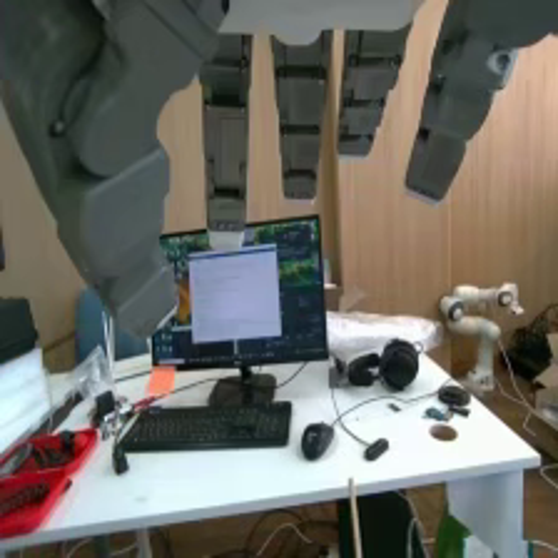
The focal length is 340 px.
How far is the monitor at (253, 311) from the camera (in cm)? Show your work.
Actual span ≈ 45.9 cm
Edges: (175, 317), (324, 306)
Span in the image = √((324 - 175)² + (317 - 306)²) = 149 px
Depth = focal length · actual span / span in the image = 340 · 45.9 / 149 = 104.7 cm
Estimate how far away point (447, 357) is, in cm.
270.6
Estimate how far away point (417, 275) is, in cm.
266.0
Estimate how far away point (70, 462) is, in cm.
83.7
